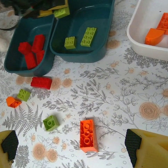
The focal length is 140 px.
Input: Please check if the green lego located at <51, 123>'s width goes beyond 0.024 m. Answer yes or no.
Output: Yes.
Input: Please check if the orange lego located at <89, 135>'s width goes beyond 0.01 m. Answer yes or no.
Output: Yes.
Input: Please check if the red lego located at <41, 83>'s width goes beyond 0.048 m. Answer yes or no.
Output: No.
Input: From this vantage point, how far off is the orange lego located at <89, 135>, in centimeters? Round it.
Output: Approximately 30 cm.
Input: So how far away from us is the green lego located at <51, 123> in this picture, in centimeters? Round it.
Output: Approximately 37 cm.
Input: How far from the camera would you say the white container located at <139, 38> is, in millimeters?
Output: Approximately 361 mm.
